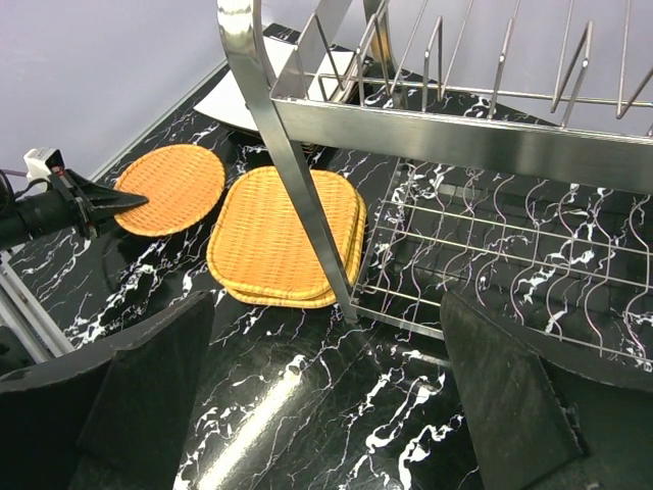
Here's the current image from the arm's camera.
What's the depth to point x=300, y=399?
About 48.7 cm

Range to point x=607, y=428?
About 6.0 cm

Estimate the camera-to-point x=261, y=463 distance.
About 46.2 cm

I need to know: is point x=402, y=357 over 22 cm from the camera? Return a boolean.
True

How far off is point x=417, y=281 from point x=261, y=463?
About 29.3 cm

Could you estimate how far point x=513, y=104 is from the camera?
About 62.7 cm

